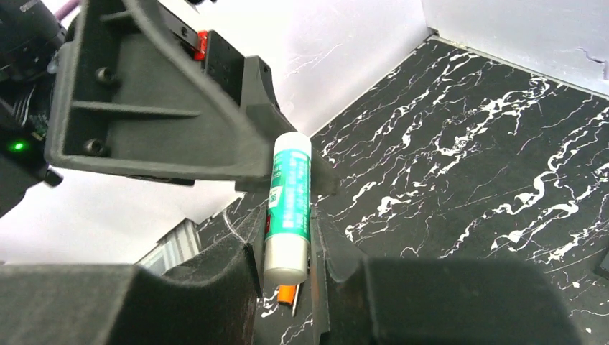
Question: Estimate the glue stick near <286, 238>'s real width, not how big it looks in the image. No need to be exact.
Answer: Approximately 2 cm

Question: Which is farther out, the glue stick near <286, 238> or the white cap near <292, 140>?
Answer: The white cap

